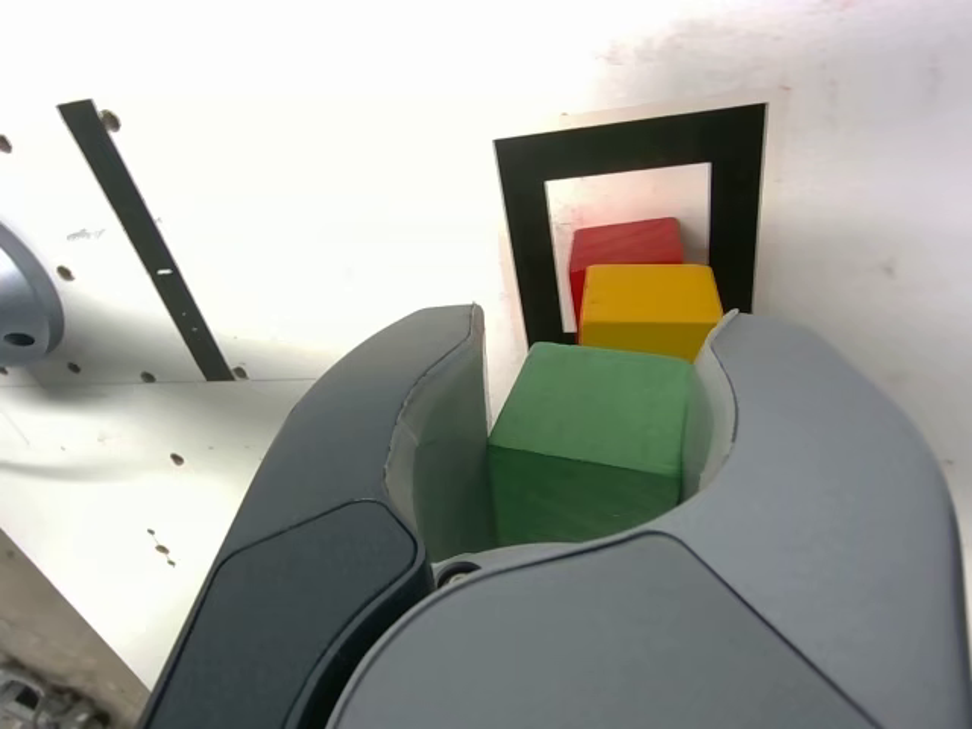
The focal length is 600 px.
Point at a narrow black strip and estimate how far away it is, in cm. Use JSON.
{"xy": [99, 151], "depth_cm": 26.7}
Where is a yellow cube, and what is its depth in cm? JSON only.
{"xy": [656, 310], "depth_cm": 17.3}
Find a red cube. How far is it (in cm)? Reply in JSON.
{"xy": [646, 242], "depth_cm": 21.8}
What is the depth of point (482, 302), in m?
0.27
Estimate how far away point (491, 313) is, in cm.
27.4
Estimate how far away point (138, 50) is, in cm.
23.7
